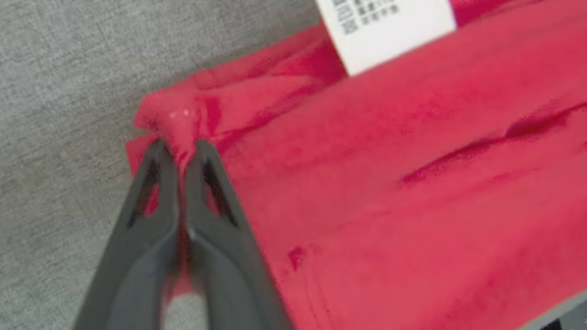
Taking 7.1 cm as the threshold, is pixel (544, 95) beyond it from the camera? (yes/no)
Yes
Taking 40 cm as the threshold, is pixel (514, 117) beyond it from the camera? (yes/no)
No
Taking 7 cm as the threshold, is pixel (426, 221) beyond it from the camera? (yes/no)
Yes
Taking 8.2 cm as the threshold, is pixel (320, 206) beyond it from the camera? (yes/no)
Yes
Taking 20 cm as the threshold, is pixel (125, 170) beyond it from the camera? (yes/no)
No
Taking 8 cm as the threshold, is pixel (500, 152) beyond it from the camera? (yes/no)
Yes
